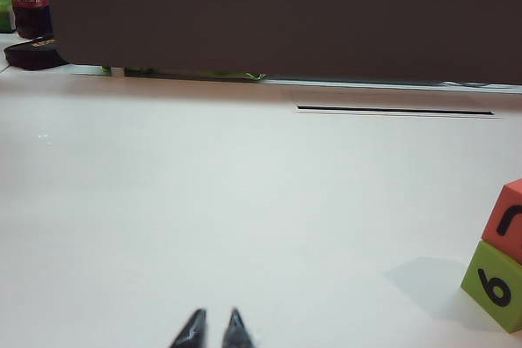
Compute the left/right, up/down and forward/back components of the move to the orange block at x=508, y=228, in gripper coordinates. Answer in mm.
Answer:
194 millimeters to the right, 105 millimeters down and 175 millimeters forward.
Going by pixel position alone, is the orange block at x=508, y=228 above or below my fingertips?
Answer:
Above.
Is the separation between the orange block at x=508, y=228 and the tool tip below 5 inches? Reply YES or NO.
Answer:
NO.
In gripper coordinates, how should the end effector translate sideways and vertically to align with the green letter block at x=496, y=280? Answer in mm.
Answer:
190 millimeters to the right and 145 millimeters down.
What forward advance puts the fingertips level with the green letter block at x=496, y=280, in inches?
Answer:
6.4 inches.
